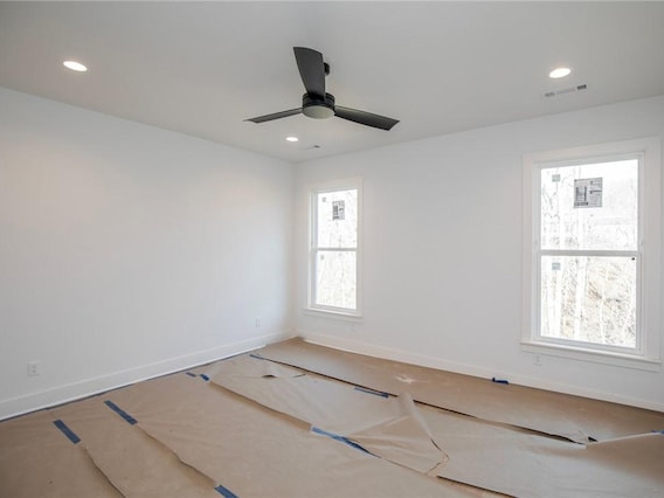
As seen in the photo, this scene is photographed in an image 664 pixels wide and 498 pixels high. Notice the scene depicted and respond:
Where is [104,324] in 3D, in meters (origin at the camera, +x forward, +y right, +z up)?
(3.59, -2.31, -0.77)

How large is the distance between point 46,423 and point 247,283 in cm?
252

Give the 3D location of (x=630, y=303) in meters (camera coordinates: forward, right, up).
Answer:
(3.07, 2.77, -0.50)

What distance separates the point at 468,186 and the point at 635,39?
1.93 m

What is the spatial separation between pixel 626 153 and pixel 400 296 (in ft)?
8.92

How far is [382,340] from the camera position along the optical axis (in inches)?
179

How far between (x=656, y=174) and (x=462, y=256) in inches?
72.2

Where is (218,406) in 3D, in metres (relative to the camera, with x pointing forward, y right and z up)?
(3.20, -1.04, -1.45)

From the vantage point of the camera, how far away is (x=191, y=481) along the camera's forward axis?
220 cm

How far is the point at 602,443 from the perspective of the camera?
2386 mm

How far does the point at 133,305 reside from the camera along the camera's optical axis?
381 cm

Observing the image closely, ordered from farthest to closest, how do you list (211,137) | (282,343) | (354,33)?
(282,343) > (211,137) > (354,33)

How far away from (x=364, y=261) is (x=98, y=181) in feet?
10.4

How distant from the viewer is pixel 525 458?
7.61 ft

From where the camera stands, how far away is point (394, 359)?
441 cm

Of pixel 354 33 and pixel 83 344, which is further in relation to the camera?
pixel 83 344

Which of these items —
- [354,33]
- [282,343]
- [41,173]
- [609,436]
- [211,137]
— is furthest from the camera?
[282,343]

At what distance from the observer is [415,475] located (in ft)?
7.17

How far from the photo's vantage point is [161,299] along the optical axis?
4.04m

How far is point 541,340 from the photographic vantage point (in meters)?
3.47

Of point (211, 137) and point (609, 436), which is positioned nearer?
point (609, 436)

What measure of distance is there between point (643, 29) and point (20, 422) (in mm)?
5309

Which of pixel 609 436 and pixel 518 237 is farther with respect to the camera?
pixel 518 237
